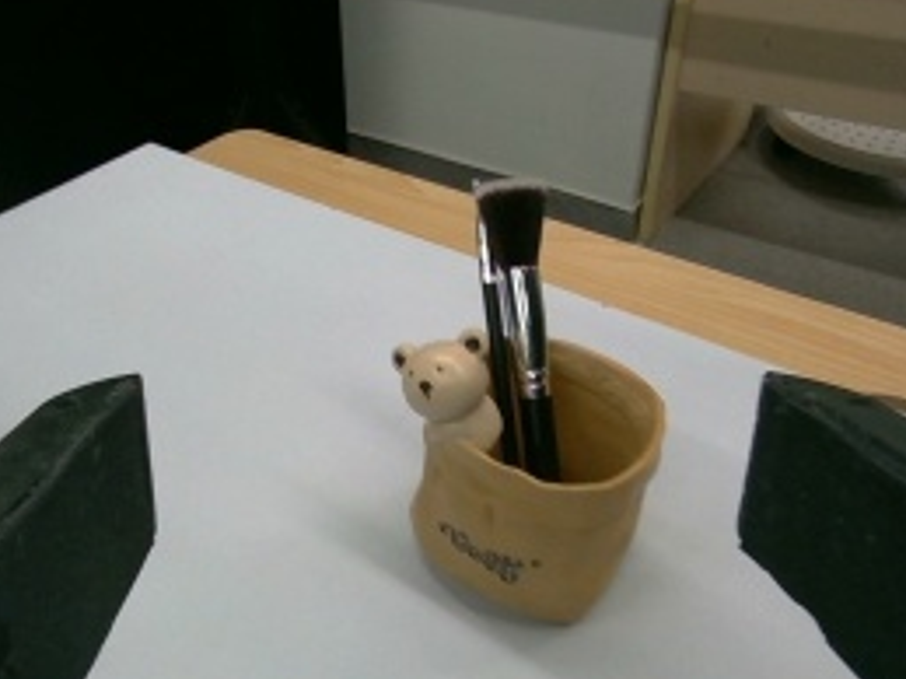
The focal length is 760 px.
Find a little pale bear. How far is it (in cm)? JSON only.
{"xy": [439, 365], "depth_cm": 23.3}
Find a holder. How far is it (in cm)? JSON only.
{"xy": [526, 537], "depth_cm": 24.2}
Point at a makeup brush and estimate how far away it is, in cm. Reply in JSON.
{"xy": [512, 197], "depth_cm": 26.2}
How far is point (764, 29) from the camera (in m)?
1.26
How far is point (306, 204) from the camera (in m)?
0.52
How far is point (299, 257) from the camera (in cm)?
47.6
